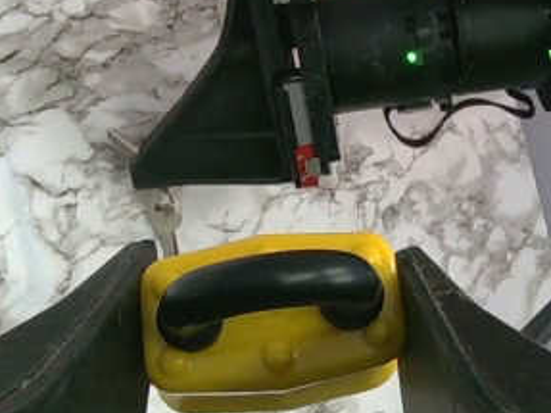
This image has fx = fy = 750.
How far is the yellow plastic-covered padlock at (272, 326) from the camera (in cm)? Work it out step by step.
Actual span ≈ 3.1 cm
Endpoints: (259, 236), (284, 407)
Span in the image = √((284 − 259)² + (407 − 236)²) = 173 px
Distance = focal length × actual span / span in the image = 750 × 3.1 / 173 = 13.4 cm
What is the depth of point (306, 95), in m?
0.312
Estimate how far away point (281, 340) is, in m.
0.126
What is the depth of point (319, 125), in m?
0.318
